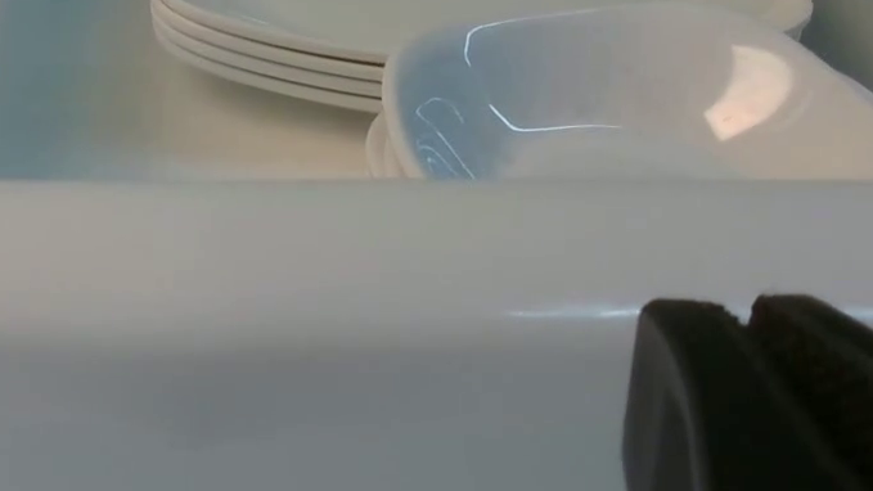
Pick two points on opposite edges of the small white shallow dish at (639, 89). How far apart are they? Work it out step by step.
Real size ≈ 12.3 cm
Edge pixels: (385, 90), (867, 91)
Size in pixels = √((867 - 385)² + (91 - 90)²) = 482 px
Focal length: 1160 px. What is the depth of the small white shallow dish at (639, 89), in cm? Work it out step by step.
Depth = focal length · real size / size in pixels = 1160 · 12.3 / 482 = 29.6 cm
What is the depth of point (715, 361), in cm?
10.1
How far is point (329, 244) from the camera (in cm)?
15.3
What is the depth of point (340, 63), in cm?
38.4
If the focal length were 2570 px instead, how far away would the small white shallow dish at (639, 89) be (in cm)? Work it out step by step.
Depth = focal length · real size / size in pixels = 2570 · 12.3 / 482 = 65.6 cm
